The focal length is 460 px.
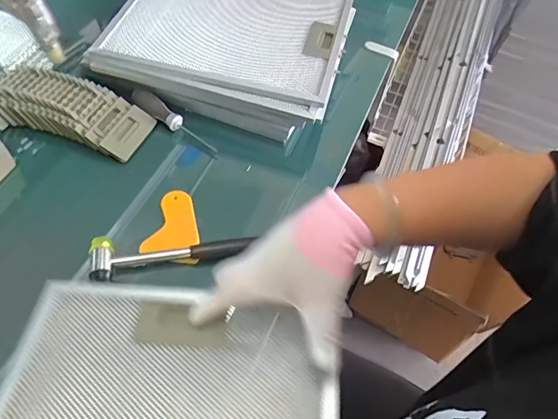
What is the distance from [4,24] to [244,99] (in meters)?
0.39

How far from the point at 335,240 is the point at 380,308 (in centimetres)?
65.7

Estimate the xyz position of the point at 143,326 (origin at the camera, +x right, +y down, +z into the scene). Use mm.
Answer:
(-124, 107, 420)

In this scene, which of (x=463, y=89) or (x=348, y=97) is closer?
(x=348, y=97)

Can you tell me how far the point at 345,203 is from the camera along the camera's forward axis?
0.39m

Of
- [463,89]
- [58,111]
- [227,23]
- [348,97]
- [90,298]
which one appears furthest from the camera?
[463,89]

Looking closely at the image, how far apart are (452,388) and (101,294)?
32.0 cm

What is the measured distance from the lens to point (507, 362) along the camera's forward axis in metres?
0.32

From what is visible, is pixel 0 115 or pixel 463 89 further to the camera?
pixel 463 89

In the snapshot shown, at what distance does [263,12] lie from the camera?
786 mm

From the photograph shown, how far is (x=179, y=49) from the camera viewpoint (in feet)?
2.60

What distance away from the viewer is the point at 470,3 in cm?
126.2

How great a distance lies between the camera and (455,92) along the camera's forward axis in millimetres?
1079

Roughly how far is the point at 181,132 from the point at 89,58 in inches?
6.35

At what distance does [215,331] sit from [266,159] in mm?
350

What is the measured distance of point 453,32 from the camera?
1410 millimetres

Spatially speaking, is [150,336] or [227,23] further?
[227,23]

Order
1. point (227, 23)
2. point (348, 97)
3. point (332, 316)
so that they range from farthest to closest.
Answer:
point (348, 97)
point (227, 23)
point (332, 316)

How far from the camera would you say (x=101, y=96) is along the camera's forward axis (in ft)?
2.12

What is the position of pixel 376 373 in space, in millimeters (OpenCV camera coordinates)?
(143, 240, 675)

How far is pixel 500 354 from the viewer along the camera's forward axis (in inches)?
13.14

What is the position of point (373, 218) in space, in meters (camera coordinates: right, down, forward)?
(0.083, 0.008, 0.402)

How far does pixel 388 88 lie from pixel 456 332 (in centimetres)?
54.5
